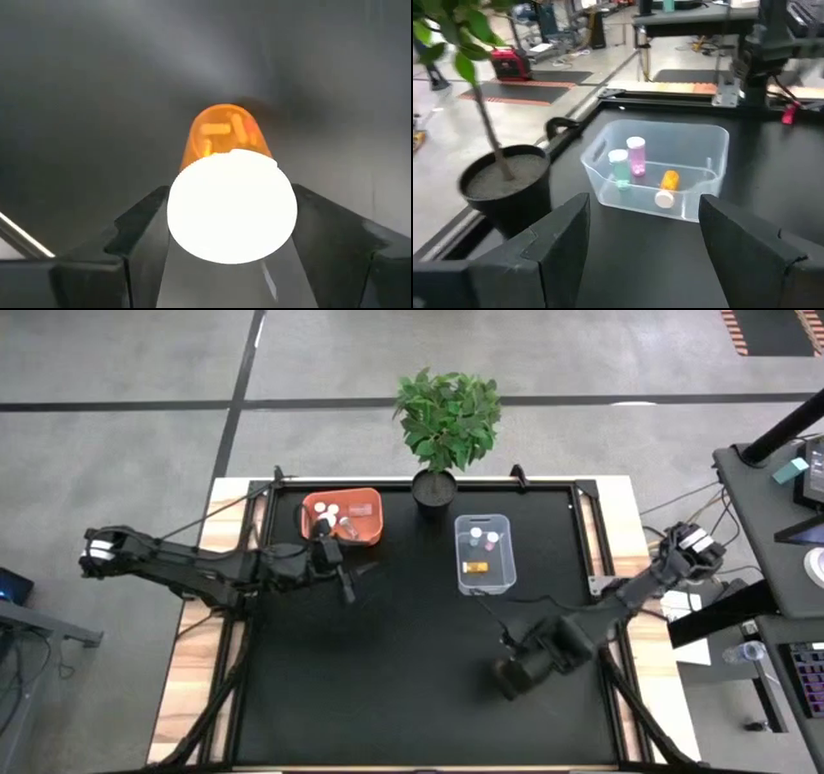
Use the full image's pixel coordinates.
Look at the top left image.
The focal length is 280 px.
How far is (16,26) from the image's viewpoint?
0.690 feet

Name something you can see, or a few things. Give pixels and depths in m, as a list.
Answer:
- broad white cap (232, 205): 0.094 m

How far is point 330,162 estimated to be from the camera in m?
0.18

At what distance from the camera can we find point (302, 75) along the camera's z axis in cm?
17.2

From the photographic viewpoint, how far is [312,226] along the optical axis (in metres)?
0.08

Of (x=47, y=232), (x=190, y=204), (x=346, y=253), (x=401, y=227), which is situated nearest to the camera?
(x=346, y=253)

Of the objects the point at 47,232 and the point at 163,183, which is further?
the point at 47,232

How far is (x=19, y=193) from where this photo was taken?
25.8cm

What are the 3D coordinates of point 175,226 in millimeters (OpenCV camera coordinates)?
(-10, 25, 96)

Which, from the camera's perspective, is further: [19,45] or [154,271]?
[19,45]

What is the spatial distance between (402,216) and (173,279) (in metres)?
0.18

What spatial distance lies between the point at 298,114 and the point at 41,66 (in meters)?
0.20

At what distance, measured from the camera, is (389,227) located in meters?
0.18

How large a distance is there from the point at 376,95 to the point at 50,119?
238 mm

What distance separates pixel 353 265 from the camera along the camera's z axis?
0.07m

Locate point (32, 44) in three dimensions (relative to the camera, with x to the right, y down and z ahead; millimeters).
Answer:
(-132, -84, 211)

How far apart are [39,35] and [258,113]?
17.2cm

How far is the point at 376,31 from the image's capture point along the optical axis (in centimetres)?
15.6
